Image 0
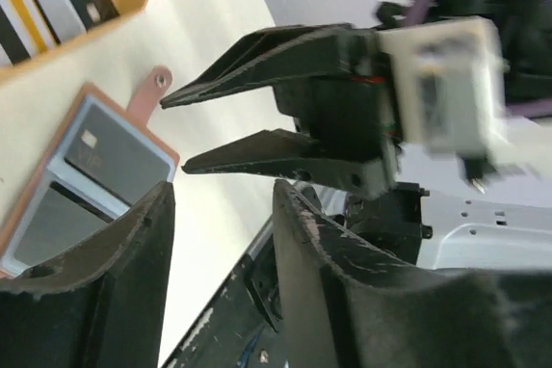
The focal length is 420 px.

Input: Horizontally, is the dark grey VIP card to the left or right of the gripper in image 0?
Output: left
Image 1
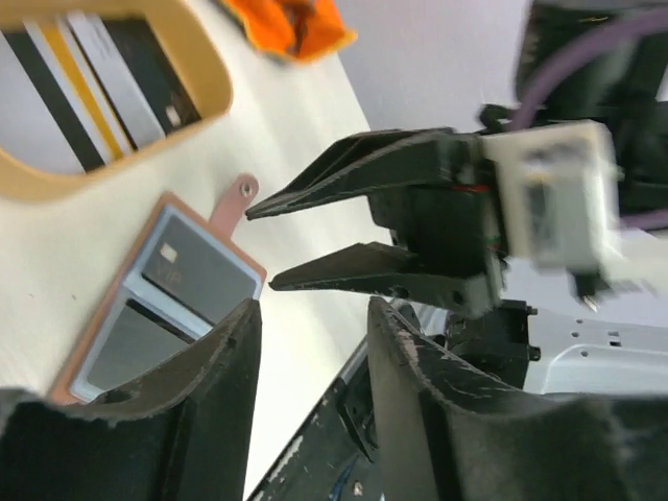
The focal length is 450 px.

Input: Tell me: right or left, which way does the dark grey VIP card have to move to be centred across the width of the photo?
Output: right
